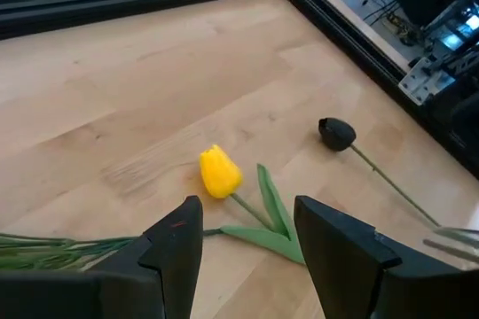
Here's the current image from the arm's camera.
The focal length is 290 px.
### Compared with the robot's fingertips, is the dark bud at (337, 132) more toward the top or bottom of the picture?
Top

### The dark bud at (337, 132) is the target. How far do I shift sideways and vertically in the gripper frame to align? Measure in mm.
127 to the right / 27 down

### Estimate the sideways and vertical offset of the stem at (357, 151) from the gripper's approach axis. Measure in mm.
170 to the right / 60 down

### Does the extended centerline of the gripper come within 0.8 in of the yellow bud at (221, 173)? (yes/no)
No

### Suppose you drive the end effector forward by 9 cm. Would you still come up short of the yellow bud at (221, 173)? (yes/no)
Yes

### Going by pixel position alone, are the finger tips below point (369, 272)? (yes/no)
No

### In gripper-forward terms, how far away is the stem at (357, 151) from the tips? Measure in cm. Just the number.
26.6

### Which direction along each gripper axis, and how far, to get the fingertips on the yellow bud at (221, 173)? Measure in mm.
10 to the left / 37 down / 130 forward

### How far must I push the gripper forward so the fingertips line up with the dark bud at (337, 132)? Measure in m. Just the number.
0.233

